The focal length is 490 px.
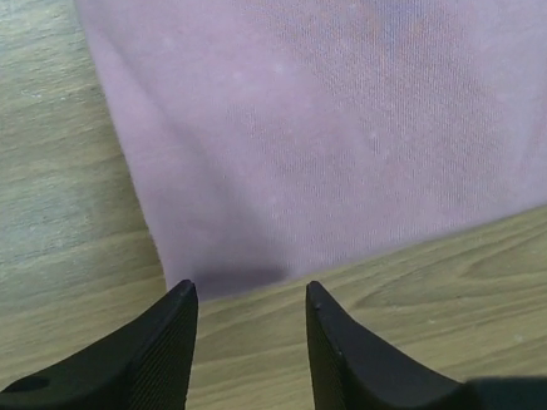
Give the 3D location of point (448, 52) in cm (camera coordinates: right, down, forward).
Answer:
(5.4, -4.7, 15.5)

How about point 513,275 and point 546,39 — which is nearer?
point 546,39

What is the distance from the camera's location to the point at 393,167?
16.5cm

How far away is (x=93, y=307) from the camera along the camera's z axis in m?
0.166

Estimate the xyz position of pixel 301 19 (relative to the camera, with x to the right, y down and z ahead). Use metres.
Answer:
(0.008, -0.054, 0.145)

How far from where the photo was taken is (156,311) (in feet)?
0.380

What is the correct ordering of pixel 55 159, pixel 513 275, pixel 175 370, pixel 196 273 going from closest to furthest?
pixel 175 370 → pixel 55 159 → pixel 196 273 → pixel 513 275

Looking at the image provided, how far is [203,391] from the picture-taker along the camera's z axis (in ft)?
0.613

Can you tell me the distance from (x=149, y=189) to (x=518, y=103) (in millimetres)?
125

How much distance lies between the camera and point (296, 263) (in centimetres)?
17.4

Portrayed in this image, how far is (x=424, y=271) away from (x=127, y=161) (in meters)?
0.115

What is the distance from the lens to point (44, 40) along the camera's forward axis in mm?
135

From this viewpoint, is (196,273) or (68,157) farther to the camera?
(196,273)

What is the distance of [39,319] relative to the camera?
0.535ft

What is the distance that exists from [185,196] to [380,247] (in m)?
0.073

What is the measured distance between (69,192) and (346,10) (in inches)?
3.92

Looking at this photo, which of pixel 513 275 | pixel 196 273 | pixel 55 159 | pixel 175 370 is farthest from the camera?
pixel 513 275

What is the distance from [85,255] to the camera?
15.8 cm

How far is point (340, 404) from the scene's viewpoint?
0.074m

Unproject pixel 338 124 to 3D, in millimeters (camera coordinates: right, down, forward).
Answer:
(20, -25, 156)

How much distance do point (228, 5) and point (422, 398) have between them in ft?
0.384

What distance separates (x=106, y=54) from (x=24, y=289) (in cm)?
8.0
